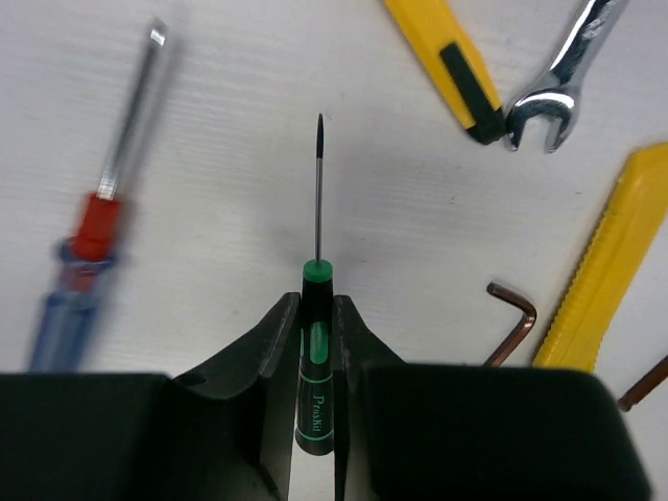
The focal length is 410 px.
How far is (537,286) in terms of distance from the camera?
0.187 m

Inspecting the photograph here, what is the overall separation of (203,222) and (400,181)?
0.080m

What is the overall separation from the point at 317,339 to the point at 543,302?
115mm

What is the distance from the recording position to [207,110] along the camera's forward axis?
5.67 inches

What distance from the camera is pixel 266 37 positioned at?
0.135 meters

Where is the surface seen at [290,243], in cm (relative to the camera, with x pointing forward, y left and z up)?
(16.9, 1.6, 0.5)

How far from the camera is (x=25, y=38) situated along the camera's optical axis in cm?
13.0

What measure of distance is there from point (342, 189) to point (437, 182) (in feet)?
0.124

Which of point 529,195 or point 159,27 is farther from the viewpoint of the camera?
point 529,195

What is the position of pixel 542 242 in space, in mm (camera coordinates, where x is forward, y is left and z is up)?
(177, -93, 6)

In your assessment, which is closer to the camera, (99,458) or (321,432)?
(99,458)

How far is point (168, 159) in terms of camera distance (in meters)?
0.150

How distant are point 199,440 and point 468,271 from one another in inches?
6.09

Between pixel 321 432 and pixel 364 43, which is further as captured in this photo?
pixel 321 432

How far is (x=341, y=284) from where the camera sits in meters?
0.179

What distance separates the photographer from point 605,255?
171 mm

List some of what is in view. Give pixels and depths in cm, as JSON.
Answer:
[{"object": "yellow knife", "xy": [605, 266], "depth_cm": 17.3}, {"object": "hex key", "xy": [527, 317], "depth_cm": 19.2}, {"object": "blue screwdriver", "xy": [81, 266], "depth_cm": 15.4}, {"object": "silver wrench", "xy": [562, 73], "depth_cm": 14.4}, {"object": "green-black screwdriver", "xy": [314, 360], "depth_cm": 14.7}]

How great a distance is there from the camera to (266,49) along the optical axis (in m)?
0.137
